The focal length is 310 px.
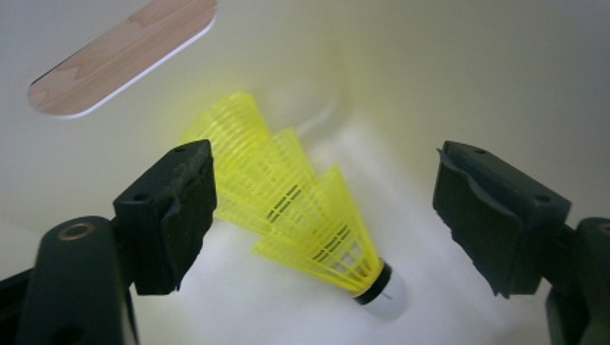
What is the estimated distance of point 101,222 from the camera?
2.83 inches

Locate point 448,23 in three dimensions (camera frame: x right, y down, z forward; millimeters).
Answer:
(106, -108, 226)

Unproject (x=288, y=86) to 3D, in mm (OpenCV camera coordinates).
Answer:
(-9, -53, 194)

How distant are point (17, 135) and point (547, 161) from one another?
0.28 m

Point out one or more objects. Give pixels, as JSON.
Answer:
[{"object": "slot handle", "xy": [123, 58]}]

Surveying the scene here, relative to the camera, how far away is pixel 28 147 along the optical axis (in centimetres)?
13.4

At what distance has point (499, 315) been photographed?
17.4cm

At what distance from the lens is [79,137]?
146 millimetres

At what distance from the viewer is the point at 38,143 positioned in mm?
136

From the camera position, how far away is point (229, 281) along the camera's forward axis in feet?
0.64

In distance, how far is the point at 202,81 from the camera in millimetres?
162

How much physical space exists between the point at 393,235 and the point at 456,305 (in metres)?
0.05

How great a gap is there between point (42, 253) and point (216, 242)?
0.470 feet

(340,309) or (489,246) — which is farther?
(340,309)

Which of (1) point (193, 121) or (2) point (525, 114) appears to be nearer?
(1) point (193, 121)

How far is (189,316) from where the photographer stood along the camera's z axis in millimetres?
190

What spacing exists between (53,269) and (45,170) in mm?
113

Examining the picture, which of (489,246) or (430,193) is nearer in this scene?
(489,246)
